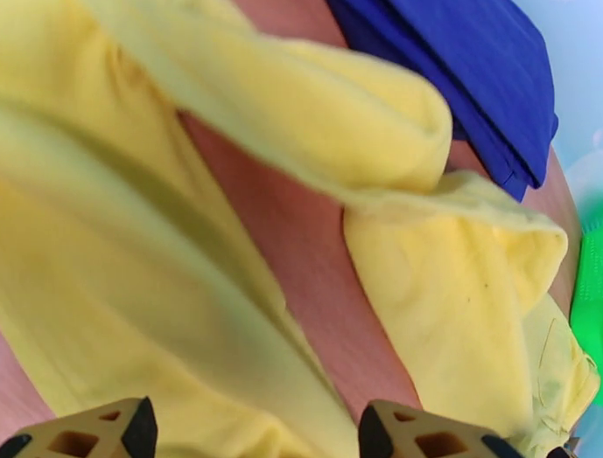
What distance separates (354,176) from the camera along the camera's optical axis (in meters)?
0.19

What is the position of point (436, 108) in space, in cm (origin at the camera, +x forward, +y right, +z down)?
(17.6, 7.2, -6.3)

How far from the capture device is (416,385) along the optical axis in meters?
0.23

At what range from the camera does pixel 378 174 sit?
18.6cm

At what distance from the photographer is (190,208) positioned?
169 millimetres

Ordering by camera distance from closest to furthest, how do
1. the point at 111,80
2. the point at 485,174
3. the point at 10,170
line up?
1. the point at 10,170
2. the point at 111,80
3. the point at 485,174

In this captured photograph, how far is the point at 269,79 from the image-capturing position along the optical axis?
16.7cm

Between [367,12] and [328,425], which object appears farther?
[367,12]

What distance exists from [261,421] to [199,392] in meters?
0.04

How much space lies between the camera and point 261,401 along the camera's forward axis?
0.17m

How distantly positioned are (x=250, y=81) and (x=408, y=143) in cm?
8.4

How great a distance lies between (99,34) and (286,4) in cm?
13.1

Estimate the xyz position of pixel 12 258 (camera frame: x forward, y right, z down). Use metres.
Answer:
(0.123, -0.126, 0.012)

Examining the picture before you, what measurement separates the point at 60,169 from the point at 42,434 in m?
0.12

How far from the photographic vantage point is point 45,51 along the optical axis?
140 mm

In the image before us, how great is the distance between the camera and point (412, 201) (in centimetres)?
17.3

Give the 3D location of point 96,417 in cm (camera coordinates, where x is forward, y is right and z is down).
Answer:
(6.9, -4.8, 4.5)

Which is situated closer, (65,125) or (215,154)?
(65,125)

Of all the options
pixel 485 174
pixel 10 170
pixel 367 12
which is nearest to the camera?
pixel 10 170

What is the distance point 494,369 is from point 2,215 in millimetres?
342

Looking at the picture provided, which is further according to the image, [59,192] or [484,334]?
[484,334]

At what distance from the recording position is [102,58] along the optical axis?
0.15 meters
